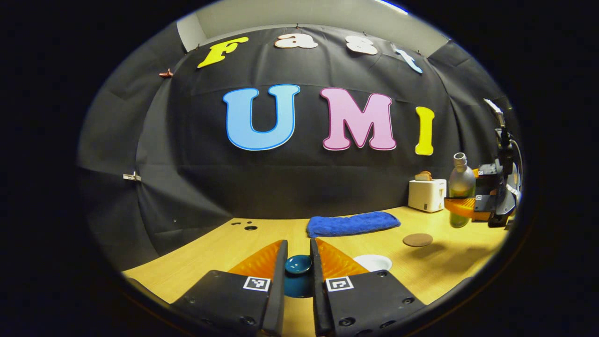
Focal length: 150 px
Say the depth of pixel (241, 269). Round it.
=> The camera sees pixel (241, 269) at a depth of 8 centimeters.
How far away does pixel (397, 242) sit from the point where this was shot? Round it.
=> The z-distance from the camera to pixel (397, 242) is 32 centimeters.
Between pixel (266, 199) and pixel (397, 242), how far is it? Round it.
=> As the crow flies, pixel (397, 242) to pixel (266, 199) is 55 centimeters.
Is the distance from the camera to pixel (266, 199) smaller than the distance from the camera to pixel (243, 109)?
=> no
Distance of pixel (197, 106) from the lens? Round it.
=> The camera is separated from pixel (197, 106) by 52 centimeters.
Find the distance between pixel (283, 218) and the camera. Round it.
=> The photo places pixel (283, 218) at a depth of 67 centimeters.
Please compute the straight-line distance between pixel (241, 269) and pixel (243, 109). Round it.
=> Measured in 3D, the distance from pixel (241, 269) to pixel (243, 109) is 64 centimeters.
